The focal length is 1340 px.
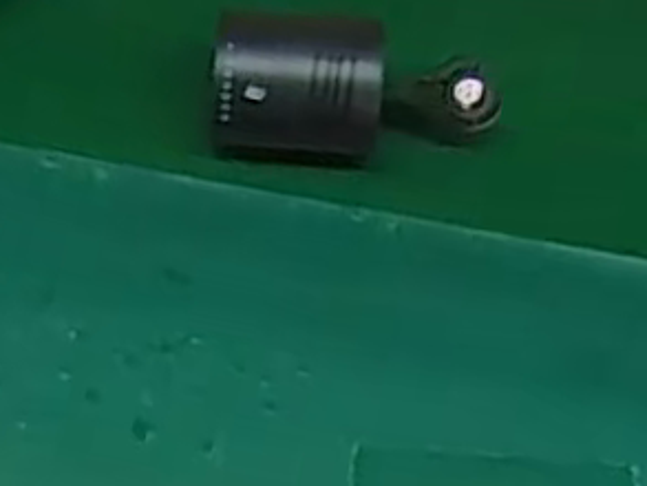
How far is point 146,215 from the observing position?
0.52m

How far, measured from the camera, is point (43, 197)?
0.52 m

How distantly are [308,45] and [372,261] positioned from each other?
0.289 feet

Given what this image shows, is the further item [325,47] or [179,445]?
[325,47]

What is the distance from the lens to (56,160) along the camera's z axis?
0.54 metres

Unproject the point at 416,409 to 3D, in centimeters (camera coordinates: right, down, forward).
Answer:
(3.4, 6.1, 49.6)

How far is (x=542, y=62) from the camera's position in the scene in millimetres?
1152

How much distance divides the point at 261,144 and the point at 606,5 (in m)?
0.66

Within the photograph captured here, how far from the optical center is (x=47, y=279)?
0.50m

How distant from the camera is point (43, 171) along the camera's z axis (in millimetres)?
527

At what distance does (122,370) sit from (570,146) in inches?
28.84

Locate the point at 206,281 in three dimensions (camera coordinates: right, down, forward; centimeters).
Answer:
(-4.5, 1.5, 51.3)

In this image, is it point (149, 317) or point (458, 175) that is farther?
point (458, 175)

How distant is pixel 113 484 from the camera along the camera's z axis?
1.520 feet

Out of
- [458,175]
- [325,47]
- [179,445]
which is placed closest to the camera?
[179,445]

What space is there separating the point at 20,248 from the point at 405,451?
164 mm

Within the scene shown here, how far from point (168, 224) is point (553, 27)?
2.283 feet

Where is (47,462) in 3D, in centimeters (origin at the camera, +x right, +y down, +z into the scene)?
(-9.6, 7.7, 46.5)

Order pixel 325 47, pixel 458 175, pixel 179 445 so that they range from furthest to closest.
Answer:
1. pixel 458 175
2. pixel 325 47
3. pixel 179 445

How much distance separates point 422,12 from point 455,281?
703 mm

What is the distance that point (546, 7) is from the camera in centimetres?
114.3

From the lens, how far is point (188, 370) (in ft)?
1.62
